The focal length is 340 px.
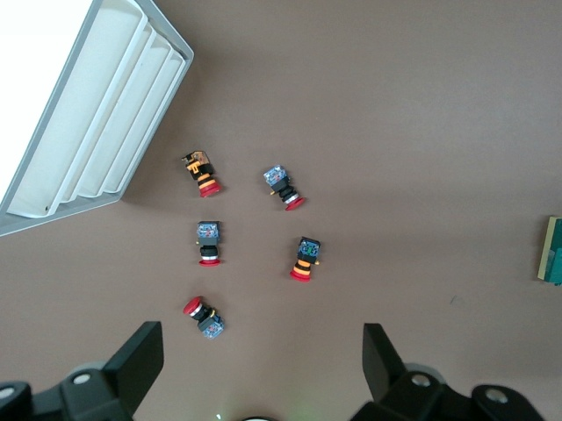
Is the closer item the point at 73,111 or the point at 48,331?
the point at 73,111

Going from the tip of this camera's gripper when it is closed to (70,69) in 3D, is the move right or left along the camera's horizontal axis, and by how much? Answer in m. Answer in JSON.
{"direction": "left", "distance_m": 0.183}

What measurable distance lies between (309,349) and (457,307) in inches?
11.84

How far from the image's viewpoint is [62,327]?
2.120 feet

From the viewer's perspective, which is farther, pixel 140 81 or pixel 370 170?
pixel 370 170

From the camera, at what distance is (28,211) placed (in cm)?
36.4

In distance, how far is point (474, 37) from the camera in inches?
22.43

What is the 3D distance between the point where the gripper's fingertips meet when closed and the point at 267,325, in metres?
0.515

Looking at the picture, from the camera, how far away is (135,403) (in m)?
0.125

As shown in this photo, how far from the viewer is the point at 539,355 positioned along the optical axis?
68.1 centimetres

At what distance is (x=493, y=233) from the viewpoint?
0.634 m

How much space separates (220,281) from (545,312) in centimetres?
63.8

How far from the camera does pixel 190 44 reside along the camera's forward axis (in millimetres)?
562

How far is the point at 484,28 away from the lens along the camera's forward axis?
568 mm

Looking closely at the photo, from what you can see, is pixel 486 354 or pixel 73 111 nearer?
pixel 73 111

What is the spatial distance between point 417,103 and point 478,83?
0.360 ft

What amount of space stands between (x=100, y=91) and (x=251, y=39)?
11.47 inches

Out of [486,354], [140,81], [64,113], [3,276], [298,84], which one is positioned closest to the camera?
[64,113]

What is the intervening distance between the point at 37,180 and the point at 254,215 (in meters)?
0.336

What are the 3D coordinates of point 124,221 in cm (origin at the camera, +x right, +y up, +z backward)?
(-28.8, -1.3, -61.3)

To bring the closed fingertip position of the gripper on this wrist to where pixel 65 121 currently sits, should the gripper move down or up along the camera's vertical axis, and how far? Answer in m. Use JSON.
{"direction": "up", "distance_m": 0.157}

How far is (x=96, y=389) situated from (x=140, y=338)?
0.031 metres

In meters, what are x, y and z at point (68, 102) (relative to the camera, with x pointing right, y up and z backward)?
(-0.211, 0.110, -0.330)

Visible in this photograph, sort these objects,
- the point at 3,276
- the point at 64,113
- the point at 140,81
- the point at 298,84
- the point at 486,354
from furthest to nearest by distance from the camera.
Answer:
the point at 486,354 → the point at 3,276 → the point at 298,84 → the point at 140,81 → the point at 64,113

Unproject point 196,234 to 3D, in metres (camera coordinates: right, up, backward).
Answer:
(-0.159, -0.037, -0.620)

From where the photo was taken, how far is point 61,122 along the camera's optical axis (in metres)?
0.336

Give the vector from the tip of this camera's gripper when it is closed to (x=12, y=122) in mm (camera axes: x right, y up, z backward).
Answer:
(-233, 145, -139)
